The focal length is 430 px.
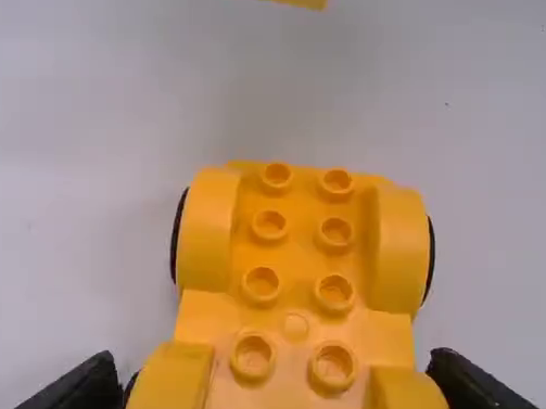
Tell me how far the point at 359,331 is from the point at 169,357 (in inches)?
1.58

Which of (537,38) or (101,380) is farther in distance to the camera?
(537,38)

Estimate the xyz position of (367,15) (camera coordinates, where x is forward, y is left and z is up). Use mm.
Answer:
(216, -48, 95)

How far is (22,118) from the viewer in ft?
0.51

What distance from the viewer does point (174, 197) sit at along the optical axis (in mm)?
137

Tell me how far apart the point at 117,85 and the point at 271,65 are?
0.211ft

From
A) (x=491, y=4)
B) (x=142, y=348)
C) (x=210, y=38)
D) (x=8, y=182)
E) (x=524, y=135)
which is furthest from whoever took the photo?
(x=491, y=4)

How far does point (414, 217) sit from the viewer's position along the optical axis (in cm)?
9.6

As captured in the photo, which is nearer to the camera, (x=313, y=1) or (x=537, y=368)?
(x=313, y=1)

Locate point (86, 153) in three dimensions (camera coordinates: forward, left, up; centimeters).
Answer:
(14.7, 6.5, 1.8)

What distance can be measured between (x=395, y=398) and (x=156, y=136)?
4.66 inches

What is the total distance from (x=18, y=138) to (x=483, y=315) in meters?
0.16

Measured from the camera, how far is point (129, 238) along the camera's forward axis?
0.13m

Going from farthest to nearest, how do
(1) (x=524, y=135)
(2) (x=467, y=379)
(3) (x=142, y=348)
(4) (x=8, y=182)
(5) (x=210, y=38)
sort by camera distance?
(5) (x=210, y=38) > (1) (x=524, y=135) > (4) (x=8, y=182) > (3) (x=142, y=348) > (2) (x=467, y=379)

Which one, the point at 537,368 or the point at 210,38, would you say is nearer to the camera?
the point at 537,368

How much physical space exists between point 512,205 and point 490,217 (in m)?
0.01

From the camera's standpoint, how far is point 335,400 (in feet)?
0.27

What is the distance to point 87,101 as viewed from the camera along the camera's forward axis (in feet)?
0.54

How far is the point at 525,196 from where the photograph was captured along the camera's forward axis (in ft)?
0.48

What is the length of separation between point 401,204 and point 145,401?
0.222ft

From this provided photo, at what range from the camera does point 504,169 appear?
0.507ft

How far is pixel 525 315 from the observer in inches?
4.69

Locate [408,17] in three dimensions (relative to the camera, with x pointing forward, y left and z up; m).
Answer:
(0.217, -0.069, 0.095)
